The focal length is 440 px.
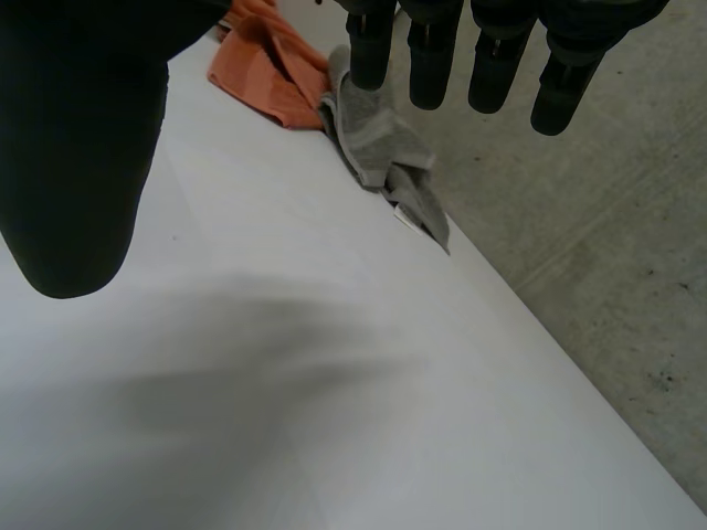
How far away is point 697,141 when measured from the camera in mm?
551

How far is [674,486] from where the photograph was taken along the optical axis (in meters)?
0.510

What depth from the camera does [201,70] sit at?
1.490 ft

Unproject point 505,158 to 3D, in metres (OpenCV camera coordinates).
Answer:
(0.254, -0.168, 0.708)

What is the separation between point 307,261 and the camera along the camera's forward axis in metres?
0.308

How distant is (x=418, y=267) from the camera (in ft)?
1.469

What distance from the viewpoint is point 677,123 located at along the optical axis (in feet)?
1.855

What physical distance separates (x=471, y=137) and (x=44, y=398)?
73.3cm

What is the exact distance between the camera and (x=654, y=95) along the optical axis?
23.01 inches

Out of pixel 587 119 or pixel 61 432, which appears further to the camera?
pixel 587 119

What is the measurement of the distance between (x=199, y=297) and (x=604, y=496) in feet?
1.189

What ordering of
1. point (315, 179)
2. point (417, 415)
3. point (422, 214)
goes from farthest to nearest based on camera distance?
point (422, 214) → point (315, 179) → point (417, 415)

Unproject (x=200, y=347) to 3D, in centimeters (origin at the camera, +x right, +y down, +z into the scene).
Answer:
(-6.6, 3.8, 19.3)

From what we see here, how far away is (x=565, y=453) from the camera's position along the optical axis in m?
0.361

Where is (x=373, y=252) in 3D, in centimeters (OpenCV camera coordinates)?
(2.2, -0.8, 39.7)

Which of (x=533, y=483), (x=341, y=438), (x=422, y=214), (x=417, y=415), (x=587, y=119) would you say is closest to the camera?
(x=341, y=438)

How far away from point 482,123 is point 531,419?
0.531 metres

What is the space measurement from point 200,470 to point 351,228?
0.275m

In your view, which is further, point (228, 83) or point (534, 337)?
point (534, 337)

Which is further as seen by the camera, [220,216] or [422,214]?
[422,214]

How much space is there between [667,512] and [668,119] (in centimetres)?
47.4

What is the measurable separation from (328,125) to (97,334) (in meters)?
0.466

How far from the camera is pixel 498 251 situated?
0.701m
